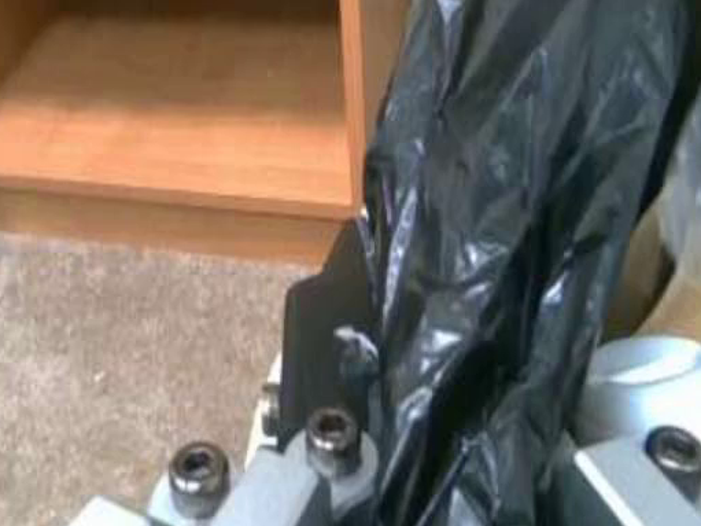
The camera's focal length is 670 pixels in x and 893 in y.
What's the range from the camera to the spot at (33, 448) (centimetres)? Roughly 48.5 cm from the viewpoint.
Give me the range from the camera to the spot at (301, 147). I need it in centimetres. It's about 56.0 cm away.
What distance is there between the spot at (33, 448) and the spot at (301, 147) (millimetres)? The distance is about 274 mm.
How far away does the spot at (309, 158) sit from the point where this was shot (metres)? 0.551 m from the camera.
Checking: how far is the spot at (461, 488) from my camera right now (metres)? It's 0.103 m away.
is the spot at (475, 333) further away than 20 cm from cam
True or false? false
